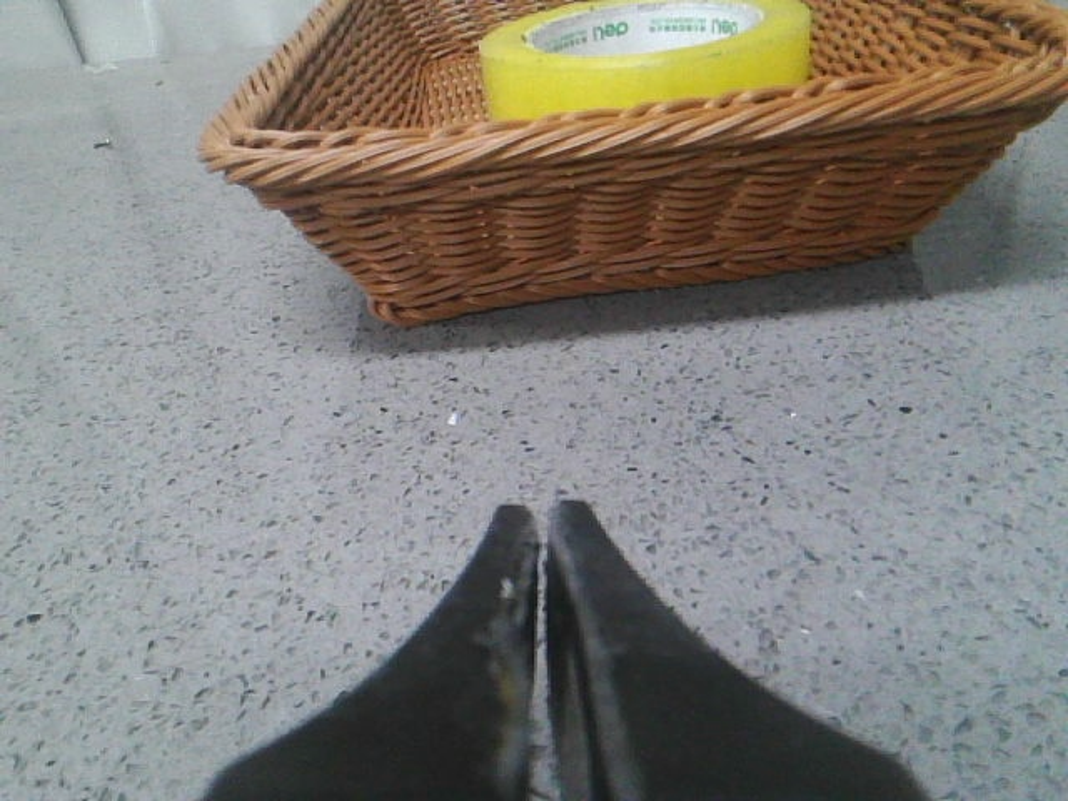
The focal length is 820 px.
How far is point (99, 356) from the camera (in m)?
0.27
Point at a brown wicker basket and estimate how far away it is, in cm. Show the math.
Pixel: (634, 176)
Endpoints: (207, 162), (992, 162)
Size in pixels = 992 - 207 = 785 px
Physical size ~ 20.6 cm
Distance from the camera = focal length * physical size / size in pixels = 820 * 20.6 / 785 = 21.5 cm
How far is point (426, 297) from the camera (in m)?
0.25
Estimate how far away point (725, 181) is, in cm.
21.5
